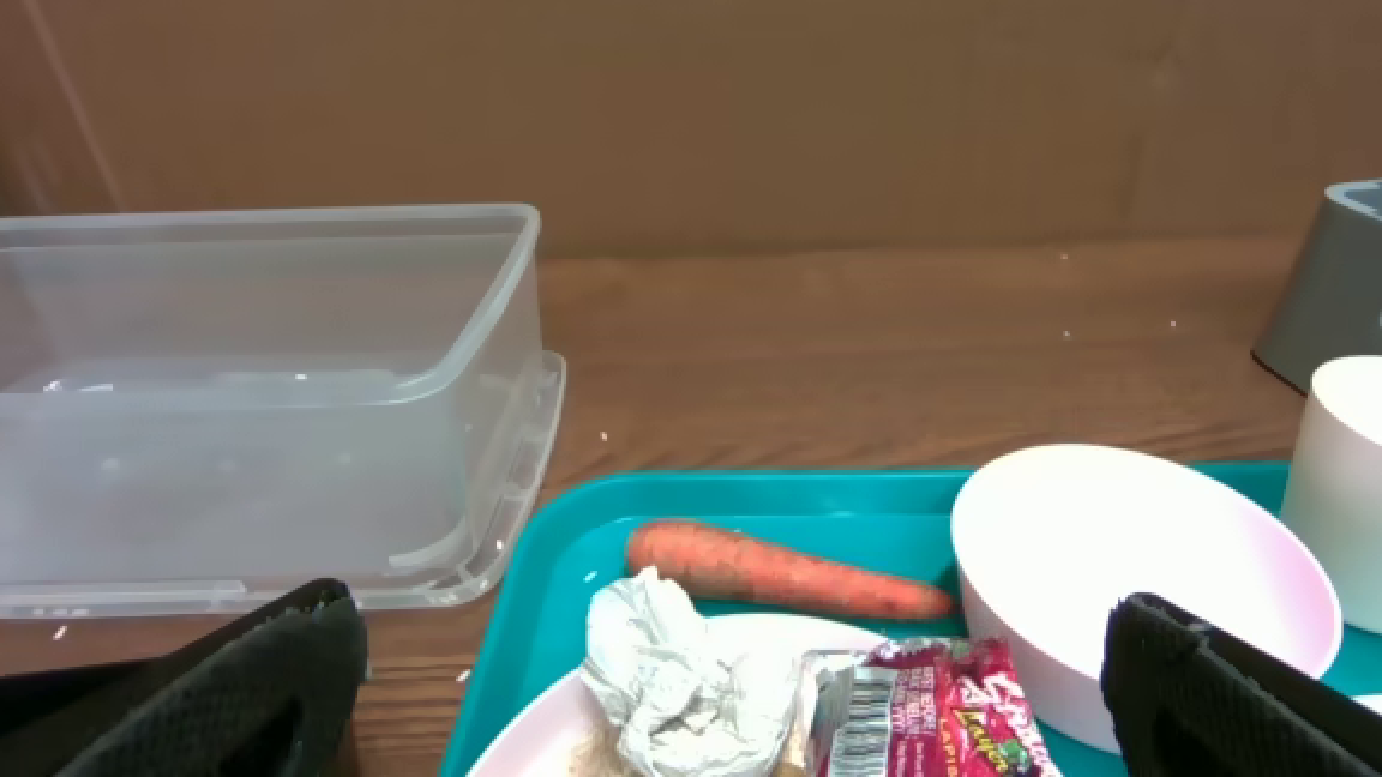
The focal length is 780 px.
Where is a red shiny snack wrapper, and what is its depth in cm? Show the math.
Location: (922, 715)
Opposite edges: (816, 708), (1030, 708)
Span in pixels = 1030 - 816 = 214 px
Actual span: about 6.1 cm
Depth = focal length * actual span / span in pixels = 780 * 6.1 / 214 = 22.2 cm
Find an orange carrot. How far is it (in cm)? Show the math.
Location: (725, 564)
Opposite edges: (629, 541), (914, 618)
Span in pixels = sqrt((914 - 629)^2 + (618 - 541)^2) = 295 px
Actual span: about 11.2 cm
Depth = focal length * actual span / span in pixels = 780 * 11.2 / 295 = 29.6 cm
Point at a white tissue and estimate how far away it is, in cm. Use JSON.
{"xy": [694, 701], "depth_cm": 22.6}
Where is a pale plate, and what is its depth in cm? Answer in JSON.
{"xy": [550, 727], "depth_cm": 24.9}
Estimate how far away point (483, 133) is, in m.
0.568
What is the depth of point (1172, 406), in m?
0.425
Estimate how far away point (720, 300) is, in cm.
54.7
